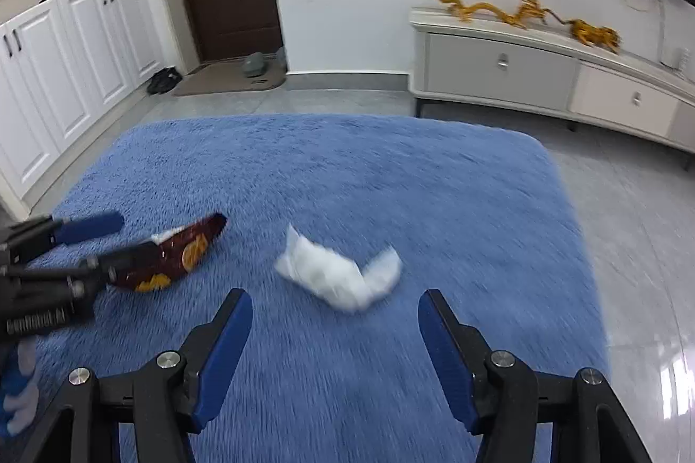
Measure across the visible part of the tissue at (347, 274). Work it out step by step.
Real size ≈ 8.0 cm
Edges: (277, 258), (395, 285)
Size in the image = sqrt((395 - 277)^2 + (285 - 258)^2) = 121 px
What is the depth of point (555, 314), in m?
0.165
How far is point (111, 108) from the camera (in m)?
1.580
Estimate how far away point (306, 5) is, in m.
1.209
